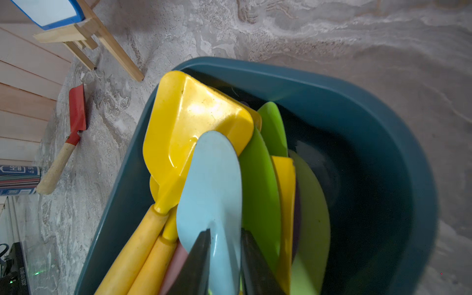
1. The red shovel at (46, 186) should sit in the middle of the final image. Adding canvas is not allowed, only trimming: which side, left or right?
Right
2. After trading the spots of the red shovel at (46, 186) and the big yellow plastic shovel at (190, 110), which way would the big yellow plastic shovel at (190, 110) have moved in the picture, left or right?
Left
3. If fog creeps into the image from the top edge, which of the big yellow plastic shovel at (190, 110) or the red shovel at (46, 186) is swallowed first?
The big yellow plastic shovel
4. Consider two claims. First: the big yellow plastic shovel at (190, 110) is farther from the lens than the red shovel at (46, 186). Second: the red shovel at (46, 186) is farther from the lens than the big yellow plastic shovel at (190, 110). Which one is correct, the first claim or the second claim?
The second claim
